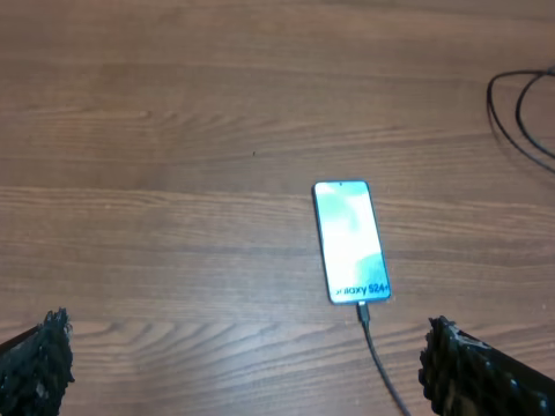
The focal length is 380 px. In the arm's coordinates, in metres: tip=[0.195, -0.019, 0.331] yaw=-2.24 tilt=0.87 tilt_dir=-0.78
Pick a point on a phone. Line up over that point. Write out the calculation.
Phone: at (355, 266)
Where the gripper would land: (210, 362)
Error right in the image ~ 0.170 m
Error up in the image ~ 0.110 m
Image right, in the arm's axes = (cos(yaw), sin(yaw)) = (cos(-2.24), sin(-2.24)) = (-0.620, -0.784)
Image up, in the arm's axes = (-sin(yaw), cos(yaw)) = (0.784, -0.620)
Move = error right * image right + error up * image up = 0.170 * (-0.620, -0.784) + 0.110 * (0.784, -0.620) = (-0.019, -0.201) m
Goal = tip + move = (0.195, -0.019) + (-0.019, -0.201) = (0.176, -0.220) m
Length of the move = sqrt((-0.019)**2 + (-0.201)**2) = 0.202 m
Lined up before moving (within 0.02 m)? 0.202 >= 0.02, so no
